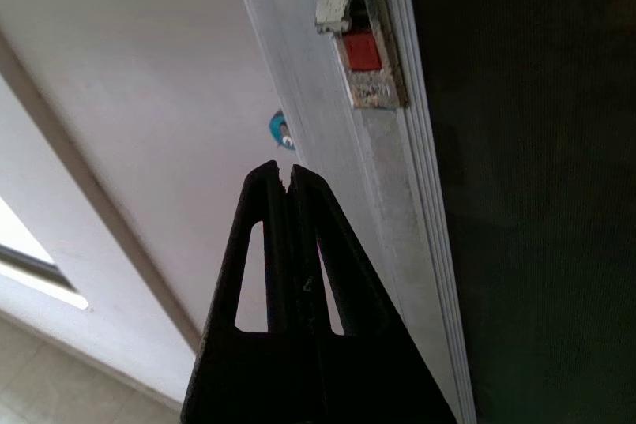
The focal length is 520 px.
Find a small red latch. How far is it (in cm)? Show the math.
Location: (363, 51)
Opposite edges: (358, 31), (366, 71)
Apparent size = sqrt((366 - 358)^2 + (71 - 31)^2) = 41 px
Actual size: about 1.6 cm
Distance = focal length * actual size / apparent size = 520 * 1.6 / 41 = 20.3 cm
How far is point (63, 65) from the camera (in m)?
0.751
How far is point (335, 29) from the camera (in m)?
0.187
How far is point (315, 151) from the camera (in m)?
0.257
